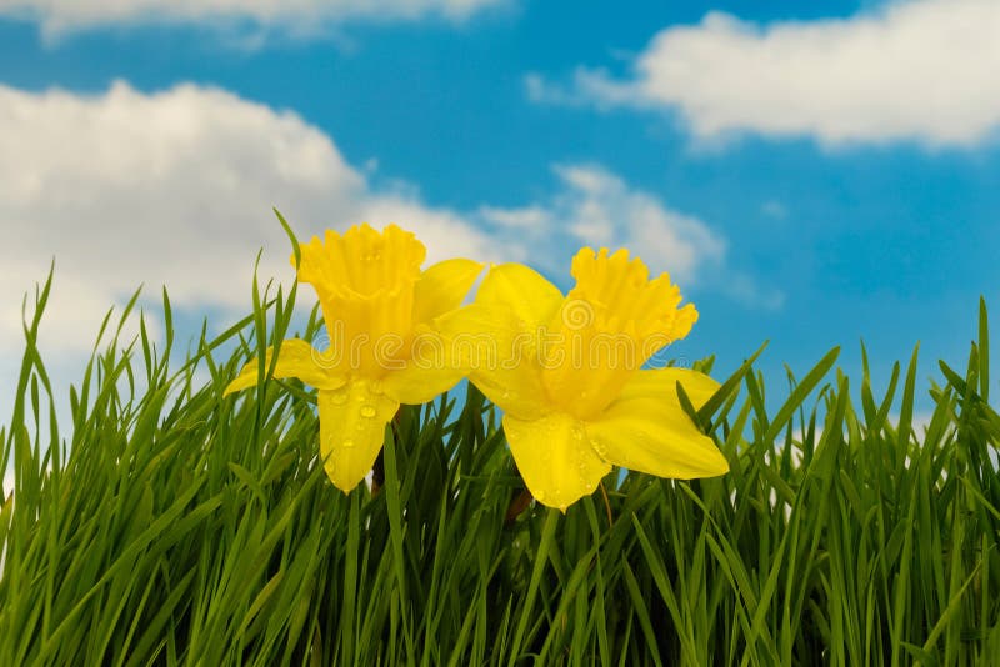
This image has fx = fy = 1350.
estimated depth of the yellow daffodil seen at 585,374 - 0.398 m.
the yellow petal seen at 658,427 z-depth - 0.399 m.
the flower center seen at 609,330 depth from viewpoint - 0.402 m.
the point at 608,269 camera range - 0.411 m.
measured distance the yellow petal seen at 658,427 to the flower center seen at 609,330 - 0.032 m.
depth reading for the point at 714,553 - 0.411 m.
